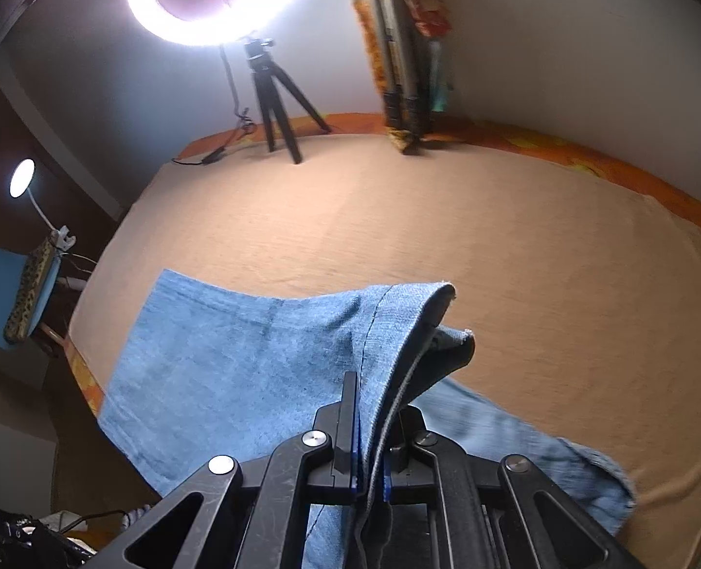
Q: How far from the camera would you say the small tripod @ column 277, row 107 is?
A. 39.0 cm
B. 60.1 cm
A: A
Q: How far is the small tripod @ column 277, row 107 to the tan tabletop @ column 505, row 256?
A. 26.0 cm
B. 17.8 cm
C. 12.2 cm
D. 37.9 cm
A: D
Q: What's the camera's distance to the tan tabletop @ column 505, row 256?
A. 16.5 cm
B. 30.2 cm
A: B
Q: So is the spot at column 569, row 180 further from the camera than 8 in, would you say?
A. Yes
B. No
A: A
